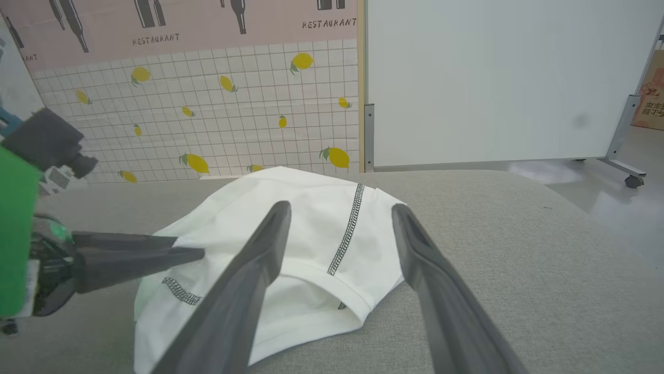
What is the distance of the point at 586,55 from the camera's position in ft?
3.18

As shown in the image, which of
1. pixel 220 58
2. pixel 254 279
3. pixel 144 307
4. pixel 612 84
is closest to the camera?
pixel 254 279

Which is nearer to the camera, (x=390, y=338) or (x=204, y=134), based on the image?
(x=390, y=338)

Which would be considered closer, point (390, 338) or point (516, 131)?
point (390, 338)

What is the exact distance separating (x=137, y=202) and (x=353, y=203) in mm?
418

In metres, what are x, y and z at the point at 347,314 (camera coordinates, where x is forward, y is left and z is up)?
(0.235, -0.014, -0.118)

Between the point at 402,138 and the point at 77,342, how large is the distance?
114.5 centimetres

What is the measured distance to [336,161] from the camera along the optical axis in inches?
40.49

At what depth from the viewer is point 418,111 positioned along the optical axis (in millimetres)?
1100

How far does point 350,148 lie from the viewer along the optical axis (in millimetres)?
999

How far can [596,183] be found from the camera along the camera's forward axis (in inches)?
43.63

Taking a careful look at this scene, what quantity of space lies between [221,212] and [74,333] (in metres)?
0.19

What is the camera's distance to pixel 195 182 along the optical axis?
1.705 ft

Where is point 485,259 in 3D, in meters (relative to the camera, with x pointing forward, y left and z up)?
(0.288, -0.173, -0.083)

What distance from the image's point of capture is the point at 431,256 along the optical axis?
80 millimetres

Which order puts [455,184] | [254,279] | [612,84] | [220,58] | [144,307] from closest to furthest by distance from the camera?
[254,279], [144,307], [455,184], [220,58], [612,84]

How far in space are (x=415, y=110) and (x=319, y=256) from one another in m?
1.01

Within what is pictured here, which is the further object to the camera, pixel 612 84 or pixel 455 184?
pixel 612 84

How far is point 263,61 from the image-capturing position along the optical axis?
87.0 cm

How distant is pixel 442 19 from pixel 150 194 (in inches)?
42.70

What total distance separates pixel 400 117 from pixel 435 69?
8.88 inches

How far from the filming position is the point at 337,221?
254mm

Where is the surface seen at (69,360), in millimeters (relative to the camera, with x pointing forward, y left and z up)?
(217, 240, -158)
